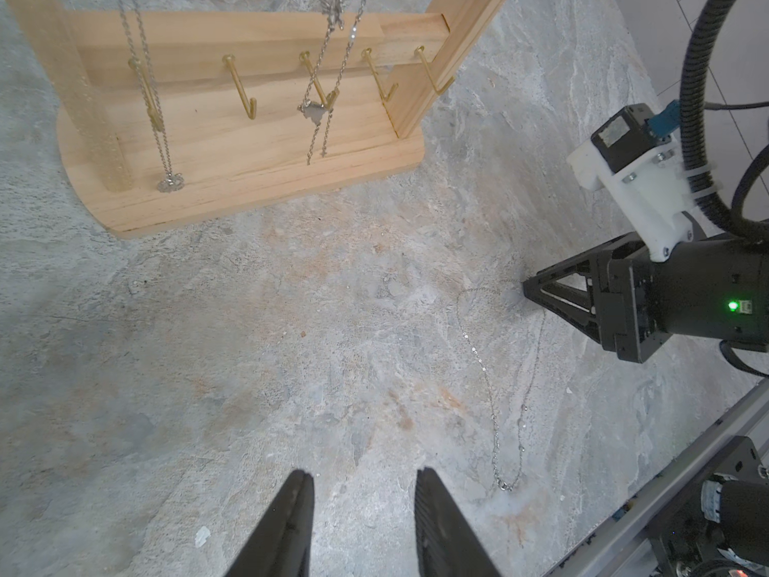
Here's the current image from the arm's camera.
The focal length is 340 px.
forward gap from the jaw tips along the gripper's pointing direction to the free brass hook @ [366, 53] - 6.5 in.
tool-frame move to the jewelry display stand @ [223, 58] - 2.6 in to the left; 4.1 in up; 4.9 in forward.
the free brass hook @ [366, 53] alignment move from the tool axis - 0.0 in to the right; 4.3 in up.
